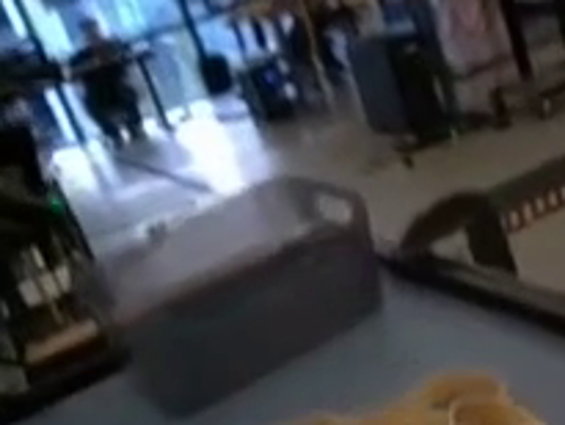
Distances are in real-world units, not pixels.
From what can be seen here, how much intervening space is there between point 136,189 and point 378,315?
406.4 cm

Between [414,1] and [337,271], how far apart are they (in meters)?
4.65

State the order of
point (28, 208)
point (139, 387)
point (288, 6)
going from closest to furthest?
point (28, 208)
point (139, 387)
point (288, 6)

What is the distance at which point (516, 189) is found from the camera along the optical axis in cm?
373.5

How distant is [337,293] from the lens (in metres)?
0.65

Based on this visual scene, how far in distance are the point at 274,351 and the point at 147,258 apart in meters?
0.17

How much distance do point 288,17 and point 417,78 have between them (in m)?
0.79

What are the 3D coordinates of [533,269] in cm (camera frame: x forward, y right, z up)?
(289.4, 82.4, -18.0)

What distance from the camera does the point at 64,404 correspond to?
71.3 cm

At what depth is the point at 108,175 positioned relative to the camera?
482.4 cm

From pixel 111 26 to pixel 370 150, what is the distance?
1446 mm

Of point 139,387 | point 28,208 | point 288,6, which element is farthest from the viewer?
point 288,6

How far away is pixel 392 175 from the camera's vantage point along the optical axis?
15.224 feet

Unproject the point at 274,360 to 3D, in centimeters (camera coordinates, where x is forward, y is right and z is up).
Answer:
(63.4, -0.5, -10.2)

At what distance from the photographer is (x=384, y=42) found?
497.5 centimetres

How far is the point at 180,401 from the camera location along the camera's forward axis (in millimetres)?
613

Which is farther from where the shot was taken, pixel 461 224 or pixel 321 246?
pixel 461 224

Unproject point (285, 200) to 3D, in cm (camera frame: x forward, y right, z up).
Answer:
(78.0, 0.5, 1.0)

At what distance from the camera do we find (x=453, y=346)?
561mm

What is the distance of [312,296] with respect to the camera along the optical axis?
0.64 metres

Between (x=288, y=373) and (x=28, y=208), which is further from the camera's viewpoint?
(x=288, y=373)

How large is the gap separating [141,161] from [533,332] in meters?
4.46
